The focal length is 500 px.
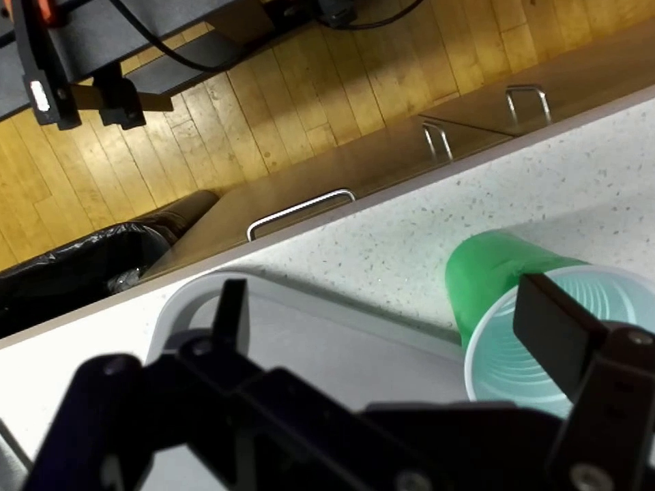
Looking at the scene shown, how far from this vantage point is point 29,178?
3.860 feet

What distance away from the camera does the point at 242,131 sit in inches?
45.38

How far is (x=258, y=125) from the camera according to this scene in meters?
1.150

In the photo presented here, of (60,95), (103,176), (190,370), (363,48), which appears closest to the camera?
(190,370)

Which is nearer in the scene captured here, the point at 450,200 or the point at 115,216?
the point at 450,200

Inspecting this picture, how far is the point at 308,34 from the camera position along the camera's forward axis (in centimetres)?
109.3

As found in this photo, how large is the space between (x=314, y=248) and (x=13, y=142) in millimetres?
1141

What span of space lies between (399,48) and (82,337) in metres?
0.967

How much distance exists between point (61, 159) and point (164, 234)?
0.644 metres

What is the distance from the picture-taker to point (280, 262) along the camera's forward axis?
334mm

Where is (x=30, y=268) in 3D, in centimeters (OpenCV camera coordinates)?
(-43.8, 3.4, 70.4)

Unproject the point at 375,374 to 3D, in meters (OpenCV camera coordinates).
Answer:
(0.033, 0.091, 0.355)

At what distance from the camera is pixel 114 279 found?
2.543ft

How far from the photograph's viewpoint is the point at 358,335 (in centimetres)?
34.6

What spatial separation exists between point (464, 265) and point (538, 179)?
0.078 metres

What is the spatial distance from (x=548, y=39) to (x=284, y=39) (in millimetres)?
568

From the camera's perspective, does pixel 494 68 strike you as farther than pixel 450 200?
Yes

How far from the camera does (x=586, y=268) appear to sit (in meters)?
0.214

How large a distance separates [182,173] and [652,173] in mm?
1028

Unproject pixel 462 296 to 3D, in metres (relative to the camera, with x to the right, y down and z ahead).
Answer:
(0.071, 0.027, 0.271)

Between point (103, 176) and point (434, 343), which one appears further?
point (103, 176)

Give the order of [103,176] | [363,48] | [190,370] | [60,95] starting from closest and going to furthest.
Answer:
1. [190,370]
2. [60,95]
3. [363,48]
4. [103,176]

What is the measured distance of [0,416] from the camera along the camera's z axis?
369mm
